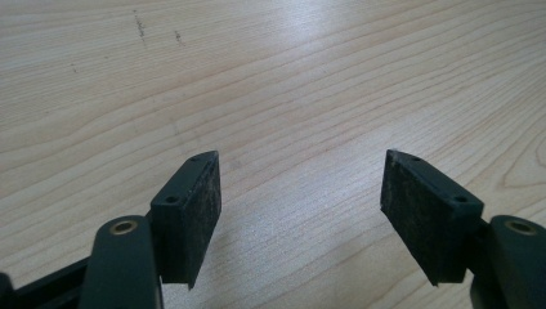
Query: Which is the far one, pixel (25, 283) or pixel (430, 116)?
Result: pixel (430, 116)
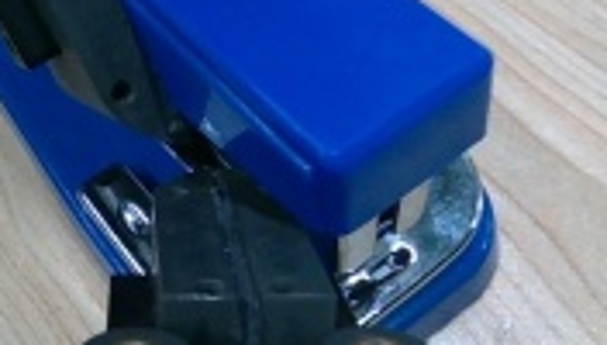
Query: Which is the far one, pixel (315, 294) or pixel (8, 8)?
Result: pixel (8, 8)
